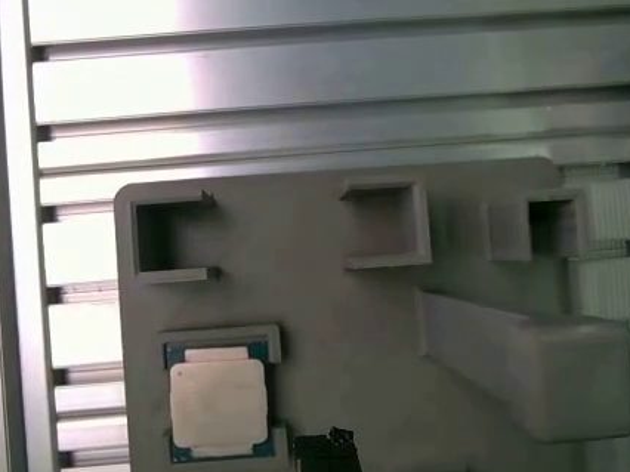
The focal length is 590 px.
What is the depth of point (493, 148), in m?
0.294
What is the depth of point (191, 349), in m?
0.267
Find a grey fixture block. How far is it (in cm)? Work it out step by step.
Pixel: (561, 372)
Edges: (518, 423), (534, 317)
Span in the image = √((534 − 518)² + (423 − 317)²) = 107 px
True span ≈ 2.8 cm
Distance = focal length × true span ÷ span in the image = 590 × 2.8 ÷ 107 = 15.4 cm
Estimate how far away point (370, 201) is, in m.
0.284
